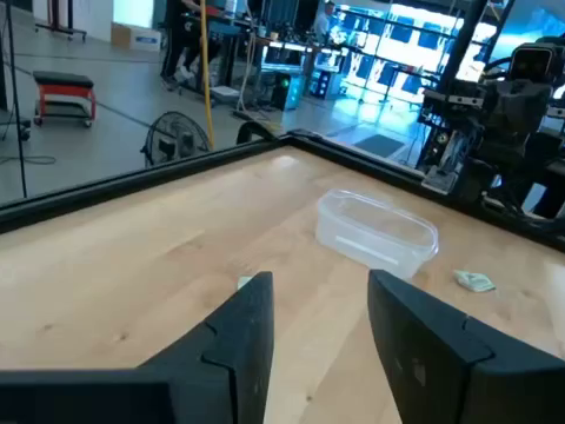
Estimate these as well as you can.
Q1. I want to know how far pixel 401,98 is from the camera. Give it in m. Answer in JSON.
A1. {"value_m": 4.51}

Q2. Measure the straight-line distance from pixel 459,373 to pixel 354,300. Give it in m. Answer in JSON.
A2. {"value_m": 0.32}

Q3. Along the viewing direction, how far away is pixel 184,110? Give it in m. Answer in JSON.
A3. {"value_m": 4.06}

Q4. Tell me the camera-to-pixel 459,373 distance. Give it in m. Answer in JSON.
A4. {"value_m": 0.06}

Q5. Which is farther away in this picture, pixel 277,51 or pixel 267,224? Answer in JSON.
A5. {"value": "pixel 277,51"}

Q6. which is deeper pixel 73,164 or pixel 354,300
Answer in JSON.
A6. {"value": "pixel 73,164"}

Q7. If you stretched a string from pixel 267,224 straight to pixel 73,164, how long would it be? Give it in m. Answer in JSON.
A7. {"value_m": 2.30}

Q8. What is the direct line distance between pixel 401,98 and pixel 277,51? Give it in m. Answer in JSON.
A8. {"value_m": 1.56}

